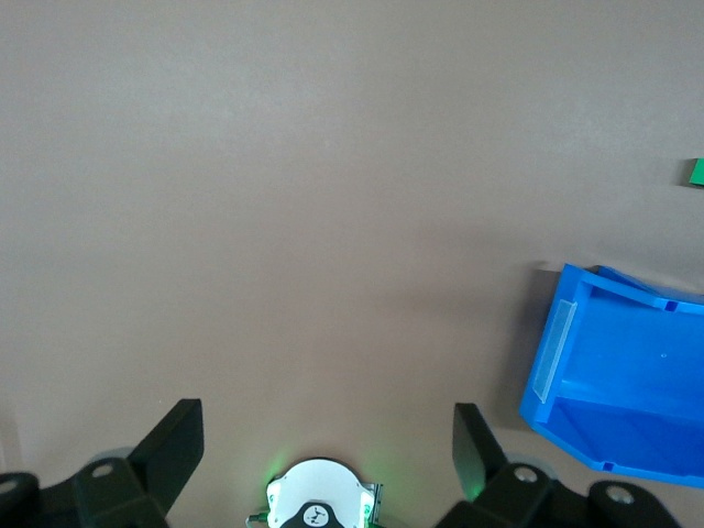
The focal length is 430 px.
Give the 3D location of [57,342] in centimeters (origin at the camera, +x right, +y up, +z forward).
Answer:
(-48.7, -12.1, 69.1)

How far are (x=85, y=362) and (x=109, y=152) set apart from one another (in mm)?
345

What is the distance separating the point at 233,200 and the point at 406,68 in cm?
30.3

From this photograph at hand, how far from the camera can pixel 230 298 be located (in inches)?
25.91

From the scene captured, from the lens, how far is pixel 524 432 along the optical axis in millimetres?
689

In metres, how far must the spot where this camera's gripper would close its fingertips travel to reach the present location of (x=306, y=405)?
0.560

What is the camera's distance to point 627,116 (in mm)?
576

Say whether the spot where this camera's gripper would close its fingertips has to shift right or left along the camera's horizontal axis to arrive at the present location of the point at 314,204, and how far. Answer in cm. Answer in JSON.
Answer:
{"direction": "left", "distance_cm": 5.0}

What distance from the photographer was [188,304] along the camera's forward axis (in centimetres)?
66.4

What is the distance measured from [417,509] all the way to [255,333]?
0.418 m

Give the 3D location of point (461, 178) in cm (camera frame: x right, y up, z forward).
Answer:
(15.0, 12.7, 60.1)

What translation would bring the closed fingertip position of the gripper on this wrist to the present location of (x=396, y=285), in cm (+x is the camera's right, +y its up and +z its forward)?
(7.2, 3.7, 47.7)

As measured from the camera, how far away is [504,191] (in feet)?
1.978

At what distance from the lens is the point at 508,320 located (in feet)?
2.116

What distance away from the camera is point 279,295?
0.653 m

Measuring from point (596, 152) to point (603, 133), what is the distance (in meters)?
0.026

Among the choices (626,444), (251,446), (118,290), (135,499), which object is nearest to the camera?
(135,499)

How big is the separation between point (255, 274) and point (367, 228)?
0.184 metres

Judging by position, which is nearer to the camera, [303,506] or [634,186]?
[634,186]

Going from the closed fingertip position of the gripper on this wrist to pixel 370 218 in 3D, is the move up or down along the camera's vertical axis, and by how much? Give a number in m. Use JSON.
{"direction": "up", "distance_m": 0.135}

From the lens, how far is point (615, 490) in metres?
0.098

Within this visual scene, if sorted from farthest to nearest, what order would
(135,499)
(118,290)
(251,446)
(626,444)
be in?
(251,446) → (118,290) → (626,444) → (135,499)

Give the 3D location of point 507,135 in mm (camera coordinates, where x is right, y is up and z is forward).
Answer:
(210, 184, 587)

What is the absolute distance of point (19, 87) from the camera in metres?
0.602

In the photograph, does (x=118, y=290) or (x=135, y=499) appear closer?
(x=135, y=499)

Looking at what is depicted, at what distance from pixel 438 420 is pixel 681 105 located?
57.2 centimetres

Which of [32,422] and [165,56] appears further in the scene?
[32,422]
